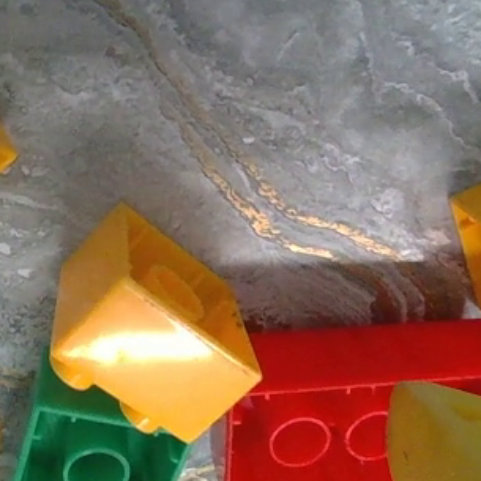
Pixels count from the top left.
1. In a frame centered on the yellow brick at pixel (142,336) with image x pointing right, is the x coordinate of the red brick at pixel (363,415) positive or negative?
Positive.
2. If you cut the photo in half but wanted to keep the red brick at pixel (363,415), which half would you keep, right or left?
Right.
